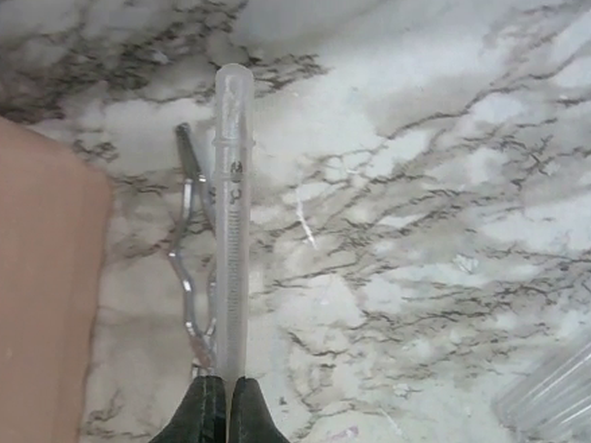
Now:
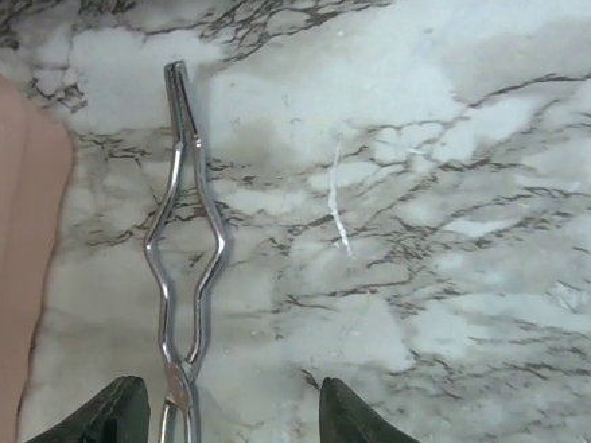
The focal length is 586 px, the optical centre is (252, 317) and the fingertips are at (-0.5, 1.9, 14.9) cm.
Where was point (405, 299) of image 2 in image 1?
[356, 275]
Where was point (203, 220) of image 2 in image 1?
[210, 232]
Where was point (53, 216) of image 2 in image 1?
[100, 238]
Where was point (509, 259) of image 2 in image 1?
[424, 241]
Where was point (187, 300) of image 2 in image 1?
[203, 290]
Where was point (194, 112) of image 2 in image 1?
[197, 156]
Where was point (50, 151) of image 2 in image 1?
[95, 192]
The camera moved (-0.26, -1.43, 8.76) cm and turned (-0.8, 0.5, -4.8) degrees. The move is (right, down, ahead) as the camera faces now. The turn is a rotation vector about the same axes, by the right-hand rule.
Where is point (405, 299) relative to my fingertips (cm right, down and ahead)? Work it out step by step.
In image 1: (356, 275)
Lens distortion: small
Corrected for the turn = (356, 275) rotated by (0.8, -0.5, 4.8) degrees = (354, 275)
Shift in x = 354 − 405 = -51 px
Pixels from centre = 354 − 252 = 102 px
Depth = (focal length × move right − pixels from centre × move ahead) ÷ shift = (586 × (-0.26) − 102 × 8.76) ÷ (-51) = (-152.36 − 893.52) ÷ (-51) = -1045.88 ÷ (-51) = 20.5 cm
Right of the camera = (x − centre x) × depth ÷ focal length = (405 − 252) × 20.5 ÷ 586 = 5.4 cm
Down from the camera = (y − centre y) × depth ÷ focal length = (299 − 317) × 20.5 ÷ 586 = -0.6 cm
From the fingertips = (right, down, depth) − fingertips = (5.4, -0.6, 20.5) − (-0.5, 1.9, 14.9) = (5.9, -2.5, 5.6) cm
Is that point where the fingertips would close? no
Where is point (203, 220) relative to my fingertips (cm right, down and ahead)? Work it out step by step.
In image 1: (210, 232)
Lens distortion: small
Corrected for the turn = (210, 232) rotated by (0.8, -0.5, 4.8) degrees = (212, 220)
Shift in x = 212 − 203 = 9 px, too small to triangulate
Estimated depth ≈ 22.4 cm
Right of the camera = (x − centre x) × depth ÷ focal length = (203 − 252) × 22.4 ÷ 586 = -1.9 cm
Down from the camera = (y − centre y) × depth ÷ focal length = (220 − 317) × 22.4 ÷ 586 = -3.7 cm
From the fingertips = (right, down, depth) − fingertips = (-1.9, -3.7, 22.4) − (-0.5, 1.9, 14.9) = (-1.4, -5.6, 7.5) cm
Is that point where the fingertips would close? no
